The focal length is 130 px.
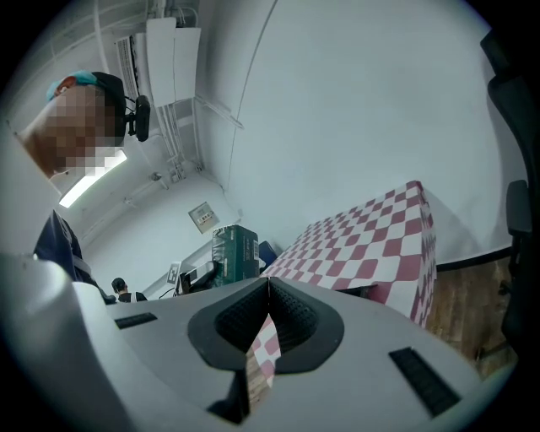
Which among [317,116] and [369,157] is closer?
[369,157]

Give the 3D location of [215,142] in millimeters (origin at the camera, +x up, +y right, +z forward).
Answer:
(1161, -874, 1767)

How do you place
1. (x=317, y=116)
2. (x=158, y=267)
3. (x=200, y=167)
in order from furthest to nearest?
(x=200, y=167), (x=158, y=267), (x=317, y=116)

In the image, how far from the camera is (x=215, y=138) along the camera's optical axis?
171.2 cm

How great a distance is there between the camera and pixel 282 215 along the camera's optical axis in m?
1.622

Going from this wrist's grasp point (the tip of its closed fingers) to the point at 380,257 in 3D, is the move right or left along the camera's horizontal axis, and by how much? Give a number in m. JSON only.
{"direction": "right", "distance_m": 0.369}

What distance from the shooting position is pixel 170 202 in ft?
7.626

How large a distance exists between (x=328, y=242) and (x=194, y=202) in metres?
2.732

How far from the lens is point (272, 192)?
1.505m

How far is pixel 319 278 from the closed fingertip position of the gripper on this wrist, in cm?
48.4

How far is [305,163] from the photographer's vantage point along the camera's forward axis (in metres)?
0.940

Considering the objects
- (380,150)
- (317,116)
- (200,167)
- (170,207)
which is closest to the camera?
(380,150)

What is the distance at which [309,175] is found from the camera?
0.989m

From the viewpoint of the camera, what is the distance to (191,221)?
2397 mm

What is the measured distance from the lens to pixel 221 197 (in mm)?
2776

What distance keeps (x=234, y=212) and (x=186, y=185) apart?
1268 millimetres

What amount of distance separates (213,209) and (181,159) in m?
1.253

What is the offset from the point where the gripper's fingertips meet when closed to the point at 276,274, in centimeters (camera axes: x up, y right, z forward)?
(-35.3, 4.6, 71.3)

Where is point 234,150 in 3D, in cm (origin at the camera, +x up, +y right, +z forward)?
(85.2, -46.9, 153.8)

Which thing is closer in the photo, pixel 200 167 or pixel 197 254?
pixel 197 254

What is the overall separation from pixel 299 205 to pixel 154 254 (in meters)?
2.825

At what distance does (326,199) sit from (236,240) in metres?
0.947

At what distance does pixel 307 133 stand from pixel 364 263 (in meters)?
0.849

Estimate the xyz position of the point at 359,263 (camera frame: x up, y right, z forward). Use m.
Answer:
(-0.176, 0.320, 0.390)

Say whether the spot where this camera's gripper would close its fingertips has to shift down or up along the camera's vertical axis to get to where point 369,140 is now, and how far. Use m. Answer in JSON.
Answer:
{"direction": "up", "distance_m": 0.465}

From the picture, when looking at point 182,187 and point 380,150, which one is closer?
point 380,150

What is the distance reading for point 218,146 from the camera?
5.867 feet
